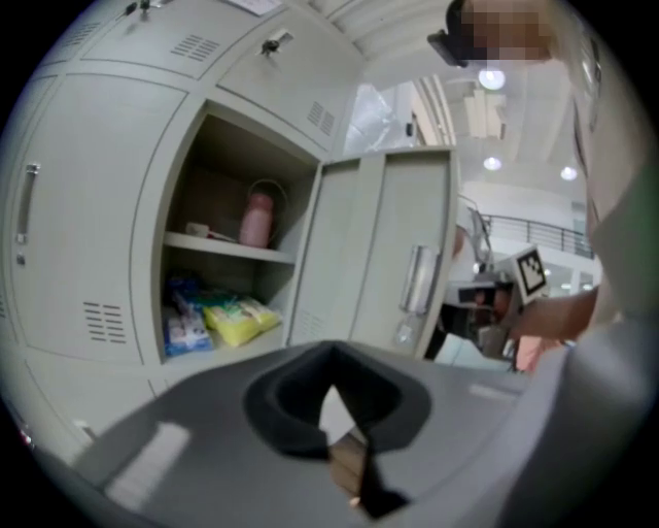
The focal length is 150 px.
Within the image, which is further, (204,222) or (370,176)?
(204,222)

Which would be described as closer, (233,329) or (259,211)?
(233,329)

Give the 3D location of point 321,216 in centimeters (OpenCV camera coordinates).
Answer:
(-1.9, -9.8, 30.4)

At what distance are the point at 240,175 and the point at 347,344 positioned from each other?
553mm

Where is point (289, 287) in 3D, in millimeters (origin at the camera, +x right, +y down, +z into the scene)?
(-111, 61, 405)

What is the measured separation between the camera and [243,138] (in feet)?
0.734

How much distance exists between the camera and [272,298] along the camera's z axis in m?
0.464

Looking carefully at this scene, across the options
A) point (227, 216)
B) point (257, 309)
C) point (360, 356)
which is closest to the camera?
point (360, 356)

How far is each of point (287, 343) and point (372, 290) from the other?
22.0 centimetres

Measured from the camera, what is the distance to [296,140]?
0.242 metres

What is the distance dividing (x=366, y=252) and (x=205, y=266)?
0.547 meters

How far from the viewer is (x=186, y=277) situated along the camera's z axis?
0.401 meters

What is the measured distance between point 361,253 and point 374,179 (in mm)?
133

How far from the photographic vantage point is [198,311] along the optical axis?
0.286m

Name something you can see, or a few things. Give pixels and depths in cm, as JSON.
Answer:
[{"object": "open locker door", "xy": [386, 249], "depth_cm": 24.2}]

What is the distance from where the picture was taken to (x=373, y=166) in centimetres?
24.8

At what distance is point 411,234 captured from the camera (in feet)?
0.735

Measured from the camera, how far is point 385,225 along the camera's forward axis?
0.244 meters
